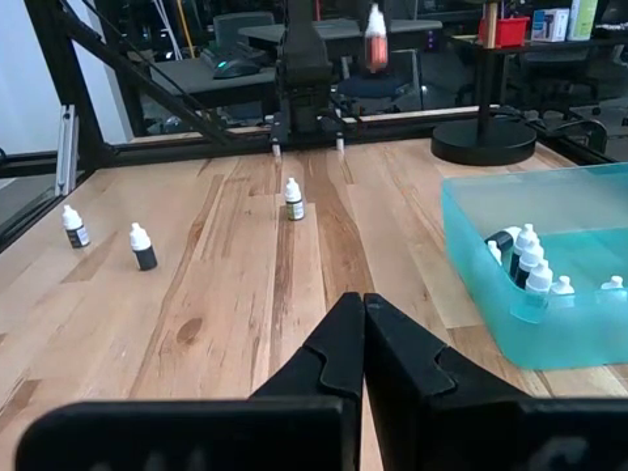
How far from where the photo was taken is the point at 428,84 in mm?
3695

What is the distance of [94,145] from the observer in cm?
72.5

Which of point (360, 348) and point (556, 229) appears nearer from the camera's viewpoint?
point (360, 348)

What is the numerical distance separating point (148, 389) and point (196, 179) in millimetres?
413

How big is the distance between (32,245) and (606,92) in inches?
156.93

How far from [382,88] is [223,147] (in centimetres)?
262.0

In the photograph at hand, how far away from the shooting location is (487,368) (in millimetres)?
277

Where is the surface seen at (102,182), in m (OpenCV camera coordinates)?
(-0.338, -0.085, 0.687)

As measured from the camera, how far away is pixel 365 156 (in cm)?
67.9

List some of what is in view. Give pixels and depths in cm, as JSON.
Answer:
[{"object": "green tray", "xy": [580, 262], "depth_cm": 37.2}]

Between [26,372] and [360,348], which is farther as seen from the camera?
[26,372]

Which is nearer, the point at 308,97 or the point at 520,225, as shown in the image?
the point at 520,225

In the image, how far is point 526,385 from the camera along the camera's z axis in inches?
10.26

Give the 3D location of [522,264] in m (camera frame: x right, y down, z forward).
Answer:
(0.149, 0.021, 0.299)

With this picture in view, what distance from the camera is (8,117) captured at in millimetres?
2298

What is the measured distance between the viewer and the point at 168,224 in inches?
20.60

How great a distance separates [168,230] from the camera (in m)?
0.508

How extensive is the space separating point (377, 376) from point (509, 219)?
377 mm
